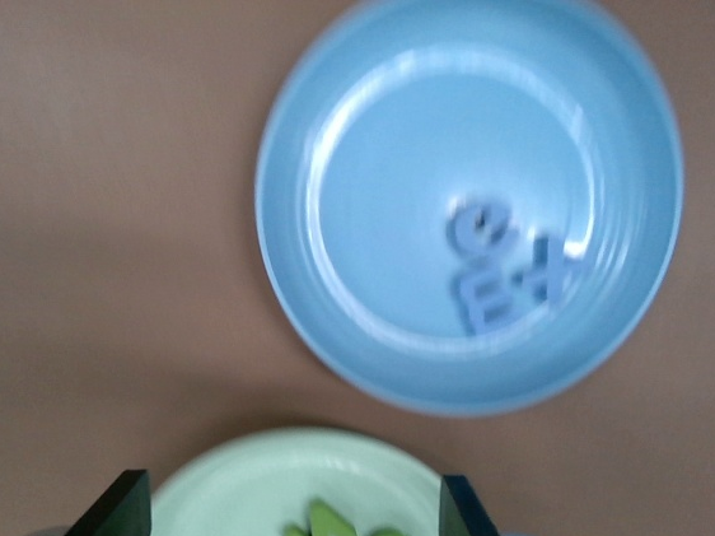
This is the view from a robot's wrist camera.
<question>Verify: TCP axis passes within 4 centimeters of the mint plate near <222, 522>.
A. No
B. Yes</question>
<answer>A</answer>
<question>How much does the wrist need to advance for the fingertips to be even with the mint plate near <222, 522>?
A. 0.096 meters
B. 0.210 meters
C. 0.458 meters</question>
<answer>A</answer>
